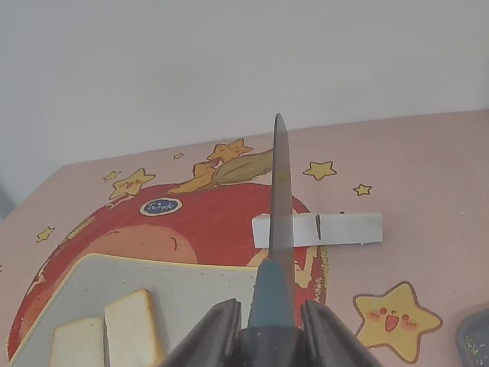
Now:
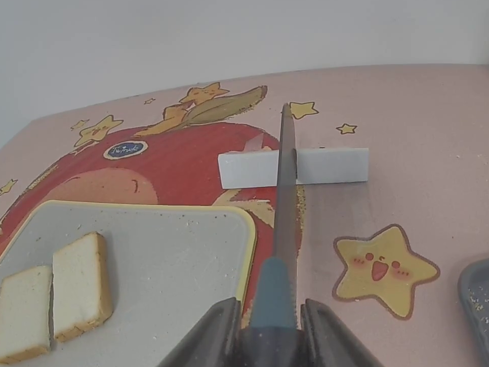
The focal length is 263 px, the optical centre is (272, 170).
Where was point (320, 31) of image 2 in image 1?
[335, 90]
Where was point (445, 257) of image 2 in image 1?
[447, 309]
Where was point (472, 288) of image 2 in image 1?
[469, 335]
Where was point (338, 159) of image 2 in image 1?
[355, 225]
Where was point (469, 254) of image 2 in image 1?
[468, 306]
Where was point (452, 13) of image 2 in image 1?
[457, 64]
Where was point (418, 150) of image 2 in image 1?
[427, 208]
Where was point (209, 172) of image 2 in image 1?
[242, 233]
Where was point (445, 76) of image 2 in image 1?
[453, 127]
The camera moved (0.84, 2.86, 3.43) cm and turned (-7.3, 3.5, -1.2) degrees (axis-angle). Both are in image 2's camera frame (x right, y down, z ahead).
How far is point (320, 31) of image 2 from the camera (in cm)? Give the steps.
Match in image 1: (335, 90)
Lens distortion: too large to triangulate
Estimated depth ≈ 35.4 cm
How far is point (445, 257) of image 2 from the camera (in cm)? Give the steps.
Match in image 1: (447, 309)
Lens distortion: too large to triangulate
Estimated depth ≈ 13.8 cm
